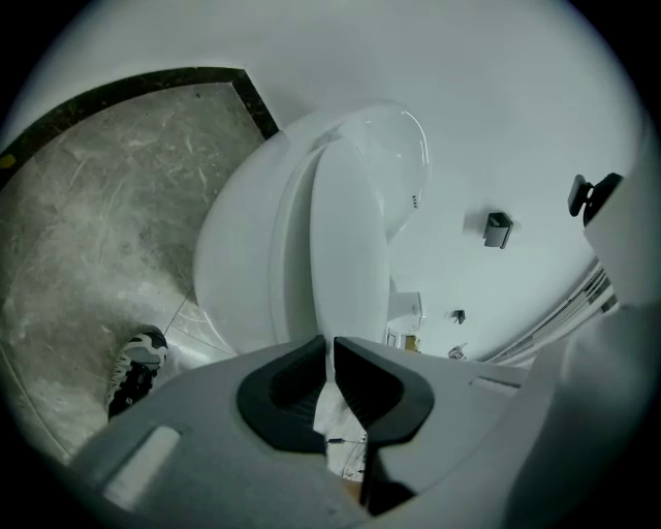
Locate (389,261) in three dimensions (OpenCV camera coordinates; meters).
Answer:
(0.427, 0.005, 1.063)

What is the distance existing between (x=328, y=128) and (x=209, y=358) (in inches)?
25.28

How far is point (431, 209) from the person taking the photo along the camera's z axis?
70.2cm

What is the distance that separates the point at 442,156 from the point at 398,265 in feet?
2.41

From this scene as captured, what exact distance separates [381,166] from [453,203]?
0.56 m

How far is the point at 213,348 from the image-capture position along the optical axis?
1.202 ft

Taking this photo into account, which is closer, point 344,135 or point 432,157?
point 344,135

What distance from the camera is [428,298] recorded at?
49.90 inches

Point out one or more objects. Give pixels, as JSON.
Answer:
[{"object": "shoe", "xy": [134, 368]}, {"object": "seat", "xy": [238, 257]}, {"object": "lid", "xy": [352, 237]}]

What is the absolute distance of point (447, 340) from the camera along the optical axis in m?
1.97

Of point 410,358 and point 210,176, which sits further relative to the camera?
point 210,176

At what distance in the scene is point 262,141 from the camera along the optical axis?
623 mm

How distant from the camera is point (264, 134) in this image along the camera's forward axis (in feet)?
2.02

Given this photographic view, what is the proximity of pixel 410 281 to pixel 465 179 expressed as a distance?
83.1 cm

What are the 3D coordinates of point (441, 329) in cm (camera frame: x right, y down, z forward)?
(146.6, 89.1, 169.4)

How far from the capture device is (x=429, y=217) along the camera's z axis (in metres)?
0.74

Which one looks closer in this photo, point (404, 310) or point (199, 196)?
point (199, 196)

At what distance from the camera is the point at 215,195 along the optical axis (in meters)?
0.44
